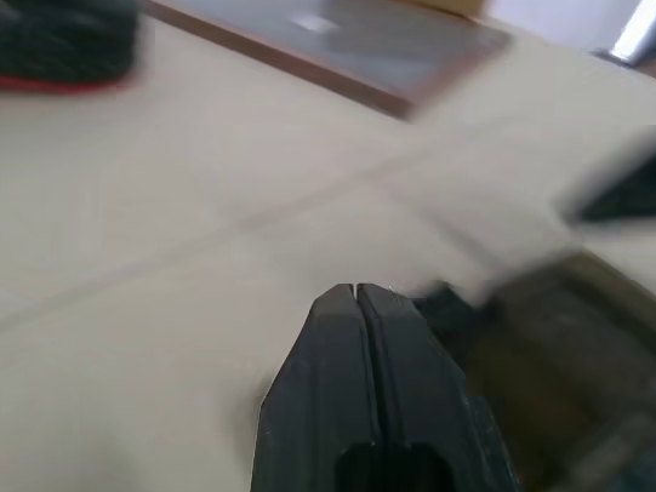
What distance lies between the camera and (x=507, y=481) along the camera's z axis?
5.7 cm

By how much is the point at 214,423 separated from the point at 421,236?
0.491ft

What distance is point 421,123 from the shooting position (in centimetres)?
37.3

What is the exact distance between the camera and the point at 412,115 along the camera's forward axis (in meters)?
0.380

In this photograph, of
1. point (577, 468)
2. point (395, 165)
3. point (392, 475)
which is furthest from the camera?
point (395, 165)

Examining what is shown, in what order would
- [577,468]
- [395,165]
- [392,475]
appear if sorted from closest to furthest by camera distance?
[392,475]
[577,468]
[395,165]

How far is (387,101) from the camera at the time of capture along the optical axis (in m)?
0.375

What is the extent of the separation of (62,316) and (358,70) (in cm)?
29.8

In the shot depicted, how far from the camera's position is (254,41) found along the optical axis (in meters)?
0.411

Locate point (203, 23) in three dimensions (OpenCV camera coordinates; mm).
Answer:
(-110, -196, 428)

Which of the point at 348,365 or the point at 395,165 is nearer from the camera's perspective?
the point at 348,365

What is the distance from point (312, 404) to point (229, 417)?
116mm

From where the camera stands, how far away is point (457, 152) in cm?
34.6

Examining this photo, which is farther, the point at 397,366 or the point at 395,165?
the point at 395,165

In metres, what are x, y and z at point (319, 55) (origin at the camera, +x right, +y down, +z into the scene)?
(-0.007, -0.159, 0.408)

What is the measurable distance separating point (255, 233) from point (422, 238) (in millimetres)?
89

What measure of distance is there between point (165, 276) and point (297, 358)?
0.155m

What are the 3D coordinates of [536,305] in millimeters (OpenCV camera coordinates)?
(93, 27, 220)

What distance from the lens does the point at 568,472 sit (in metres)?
0.166

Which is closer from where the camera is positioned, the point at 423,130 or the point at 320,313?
the point at 320,313

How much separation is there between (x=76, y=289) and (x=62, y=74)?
0.185m

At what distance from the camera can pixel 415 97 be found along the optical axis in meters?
0.387

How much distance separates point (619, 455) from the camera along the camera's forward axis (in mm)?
173
